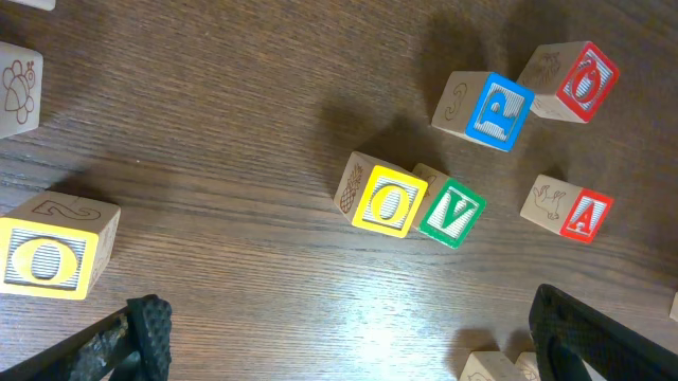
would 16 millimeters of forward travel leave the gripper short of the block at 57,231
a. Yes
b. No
a

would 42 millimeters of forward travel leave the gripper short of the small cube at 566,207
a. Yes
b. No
a

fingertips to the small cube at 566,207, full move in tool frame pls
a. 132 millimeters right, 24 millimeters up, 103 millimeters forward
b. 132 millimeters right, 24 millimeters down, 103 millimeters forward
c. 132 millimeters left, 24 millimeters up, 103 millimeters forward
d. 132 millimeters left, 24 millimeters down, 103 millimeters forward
b

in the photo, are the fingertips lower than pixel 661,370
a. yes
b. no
b

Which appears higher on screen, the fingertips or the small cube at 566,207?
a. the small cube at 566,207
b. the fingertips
a

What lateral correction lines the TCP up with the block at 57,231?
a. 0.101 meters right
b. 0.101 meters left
b

